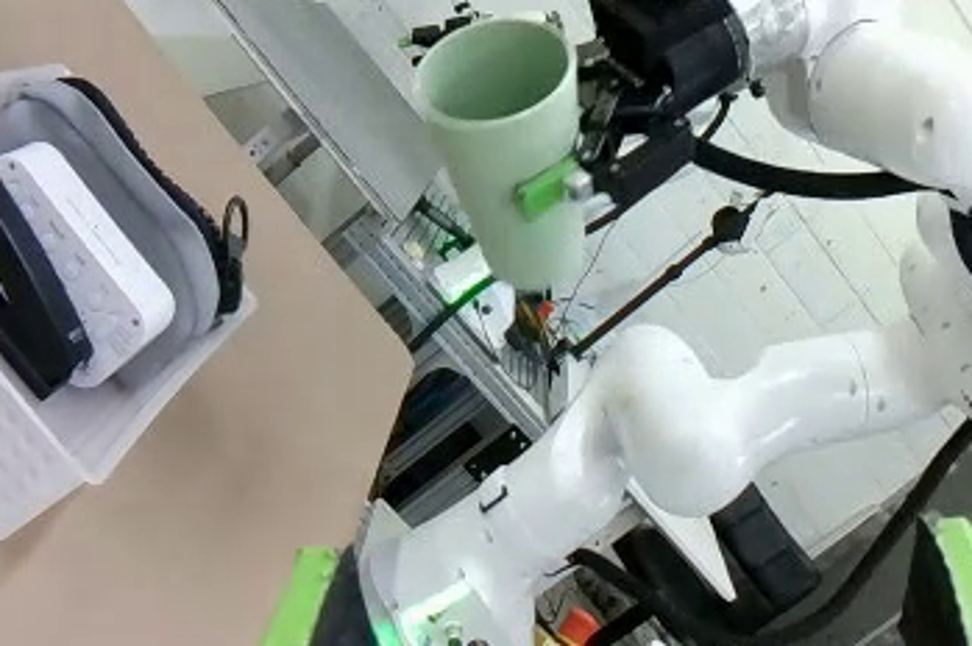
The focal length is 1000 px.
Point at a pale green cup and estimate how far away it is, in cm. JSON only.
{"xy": [499, 82], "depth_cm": 52.7}
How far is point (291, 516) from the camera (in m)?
0.657
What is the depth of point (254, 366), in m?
0.758
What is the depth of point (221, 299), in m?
0.583
